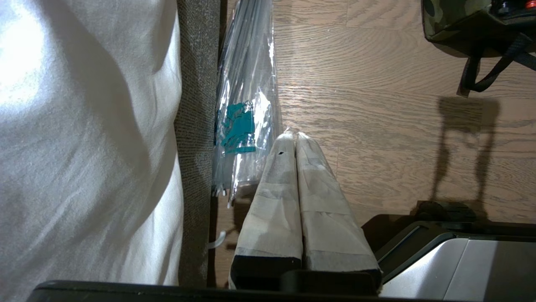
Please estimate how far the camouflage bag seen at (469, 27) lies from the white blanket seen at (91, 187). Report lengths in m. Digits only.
0.651

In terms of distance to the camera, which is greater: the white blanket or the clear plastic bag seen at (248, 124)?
clear plastic bag

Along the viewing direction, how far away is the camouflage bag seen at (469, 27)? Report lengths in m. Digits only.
0.508

